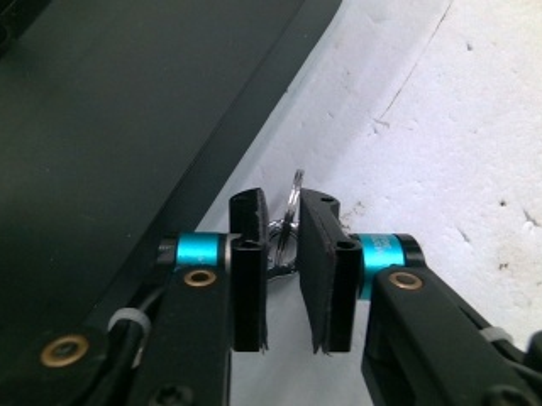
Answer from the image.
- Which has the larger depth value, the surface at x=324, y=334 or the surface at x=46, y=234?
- The surface at x=46, y=234
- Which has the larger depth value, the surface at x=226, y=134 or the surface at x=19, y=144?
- The surface at x=19, y=144
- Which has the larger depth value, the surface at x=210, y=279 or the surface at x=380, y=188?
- The surface at x=380, y=188
